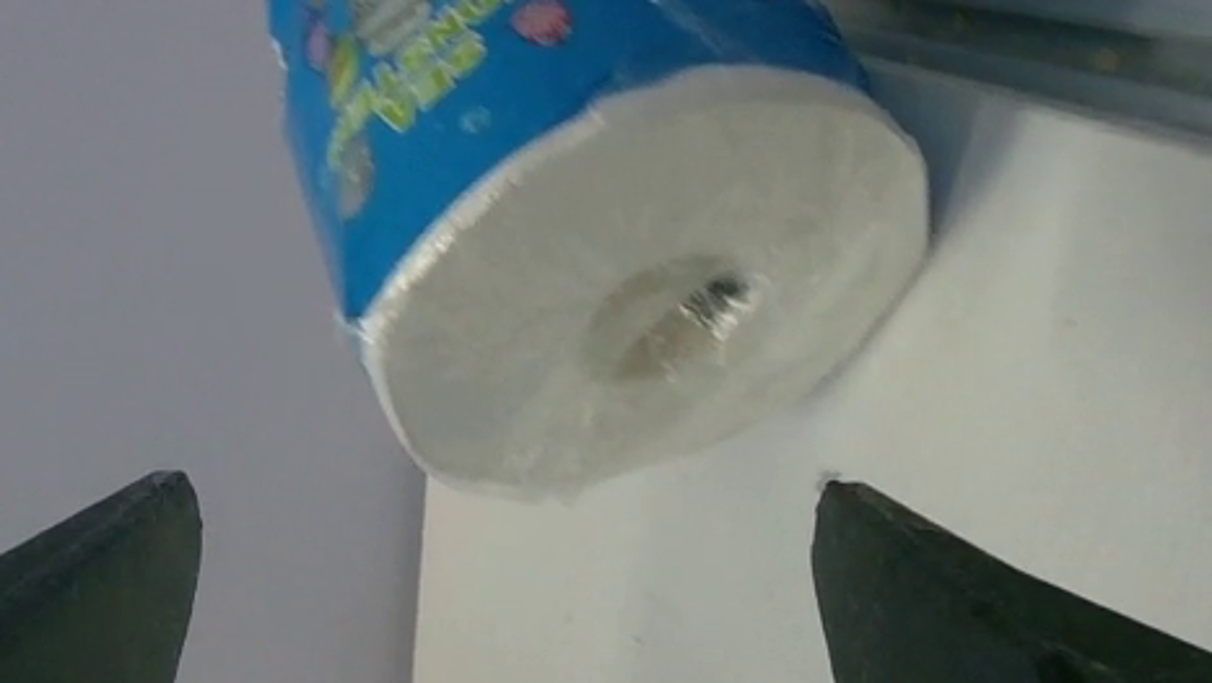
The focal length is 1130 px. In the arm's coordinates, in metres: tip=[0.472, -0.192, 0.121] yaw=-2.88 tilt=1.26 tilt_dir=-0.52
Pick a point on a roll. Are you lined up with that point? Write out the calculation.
Roll: pixel (608, 164)
Spot straight below the gripper: (1090, 426)
Offset right in the image ≈ -0.024 m
Offset up in the image ≈ 0.045 m
Image right, in the arm's axes = (cos(yaw), sin(yaw)) = (cos(-2.88), sin(-2.88)) = (-0.966, -0.259)
Image up, in the arm's axes = (-sin(yaw), cos(yaw)) = (0.259, -0.966)
Move = offset right × image right + offset up × image up = -0.024 × (-0.966, -0.259) + 0.045 × (0.259, -0.966) = (0.035, -0.037) m
New position = tip + move = (0.472, -0.192) + (0.035, -0.037) = (0.507, -0.229) m
Distance to move = √(0.035² + (-0.037)²) = 0.051 m
Lined up (within 0.02 m)? 0.051 ≥ 0.02, so no
